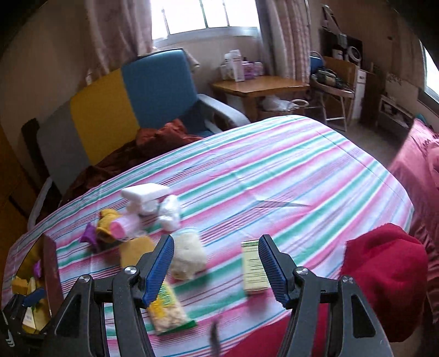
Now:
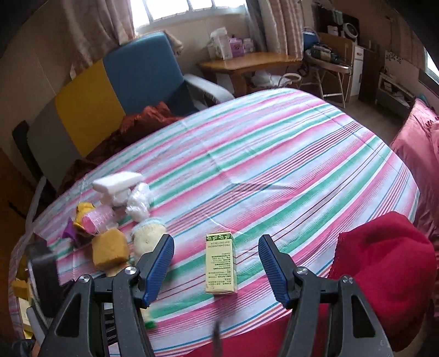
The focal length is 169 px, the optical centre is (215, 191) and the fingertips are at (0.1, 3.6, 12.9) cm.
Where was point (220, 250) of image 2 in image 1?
[255, 254]
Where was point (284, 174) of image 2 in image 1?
[300, 193]
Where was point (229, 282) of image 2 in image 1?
[264, 280]
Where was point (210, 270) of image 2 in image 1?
[248, 271]
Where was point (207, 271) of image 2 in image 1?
[245, 272]
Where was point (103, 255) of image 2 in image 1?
[133, 261]
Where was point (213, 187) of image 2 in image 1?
[239, 203]
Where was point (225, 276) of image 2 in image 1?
[261, 275]
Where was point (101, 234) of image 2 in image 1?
[130, 240]
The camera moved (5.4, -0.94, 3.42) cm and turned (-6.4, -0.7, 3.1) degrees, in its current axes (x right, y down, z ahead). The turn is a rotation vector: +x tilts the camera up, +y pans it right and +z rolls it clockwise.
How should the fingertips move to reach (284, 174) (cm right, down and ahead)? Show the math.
In image 1: (300, 193)
Lens distortion: too large to triangulate
Estimated depth ≈ 26.6 cm
Right of the camera ≈ 11.6 cm
Down from the camera ≈ -3.0 cm
From the fingertips = (right, down, depth) - fingertips = (11.6, -3.0, 26.6) - (0.1, 3.6, 12.9) = (11.5, -6.6, 13.7) cm
Between the fingers? no
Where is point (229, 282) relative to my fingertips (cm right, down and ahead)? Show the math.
In image 1: (264, 280)
Lens distortion: too large to triangulate
Estimated depth ≈ 15.7 cm
Right of the camera ≈ 1.4 cm
Down from the camera ≈ 9.4 cm
From the fingertips = (right, down, depth) - fingertips = (1.4, 9.4, 15.7) - (0.1, 3.6, 12.9) = (1.3, 5.8, 2.8) cm
Between the fingers? no
